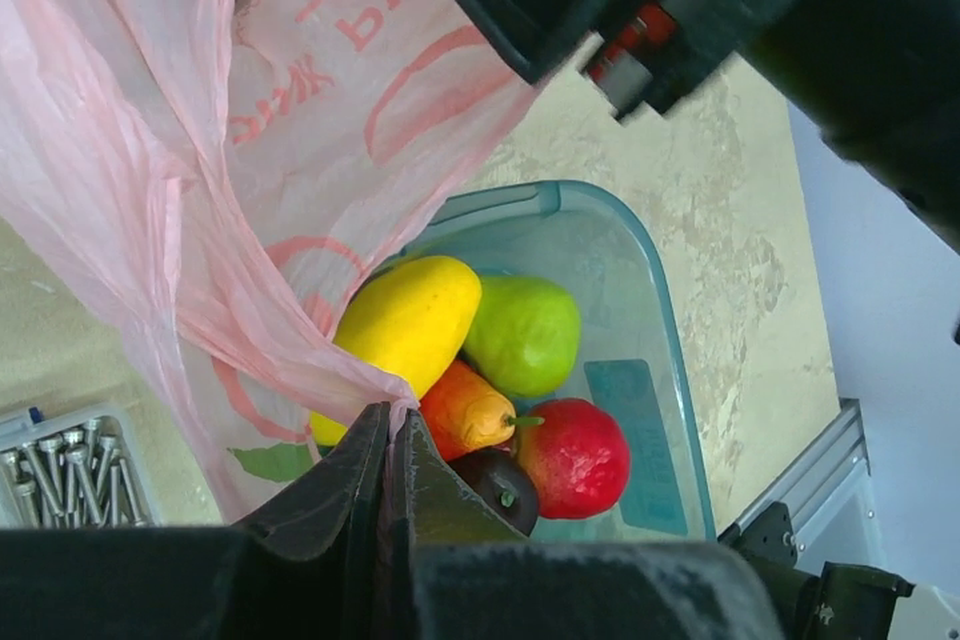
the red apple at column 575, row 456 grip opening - 6.2 cm
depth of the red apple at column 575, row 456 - 32.8 cm
